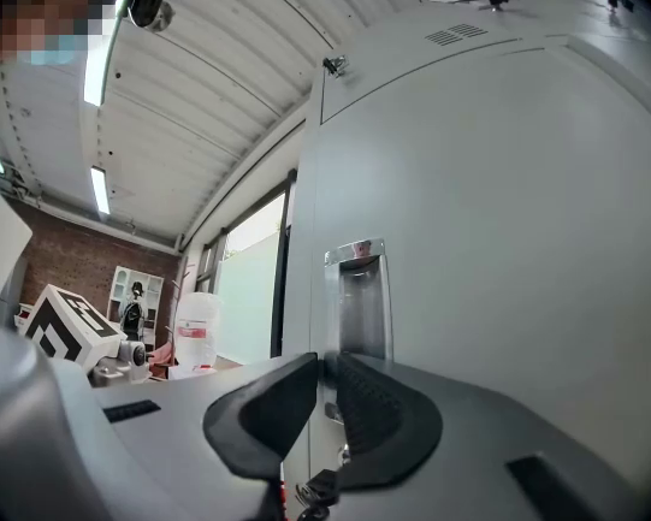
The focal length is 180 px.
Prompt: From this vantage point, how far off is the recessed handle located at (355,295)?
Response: about 11.2 cm

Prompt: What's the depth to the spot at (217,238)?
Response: about 294.7 cm

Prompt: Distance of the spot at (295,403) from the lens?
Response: about 7.8 cm

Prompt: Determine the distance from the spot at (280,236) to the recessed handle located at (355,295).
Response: about 137.0 cm

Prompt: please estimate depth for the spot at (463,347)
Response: about 6.2 cm

